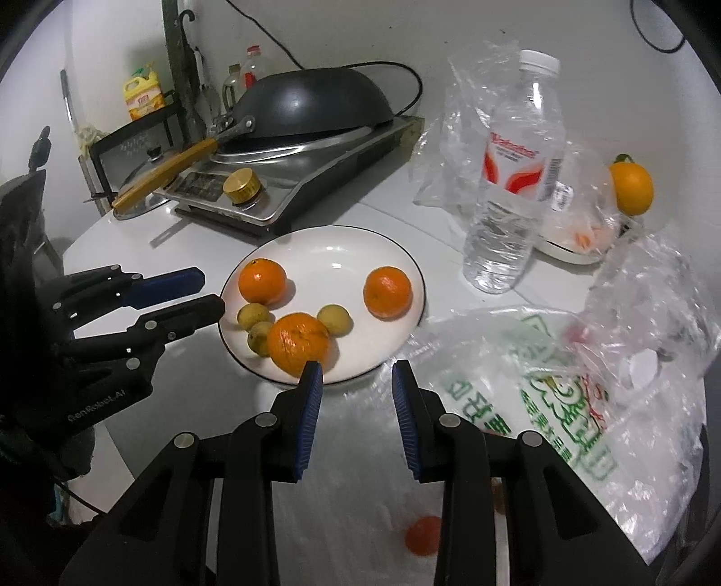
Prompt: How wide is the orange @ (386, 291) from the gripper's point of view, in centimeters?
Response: 3.8 centimeters or so.

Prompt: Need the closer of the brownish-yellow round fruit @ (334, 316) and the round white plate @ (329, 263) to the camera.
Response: Looks like the brownish-yellow round fruit.

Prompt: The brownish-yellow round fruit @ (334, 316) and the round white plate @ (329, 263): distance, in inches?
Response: 3.5 inches

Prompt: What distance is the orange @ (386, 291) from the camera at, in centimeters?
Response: About 21.0 centimeters from the camera.

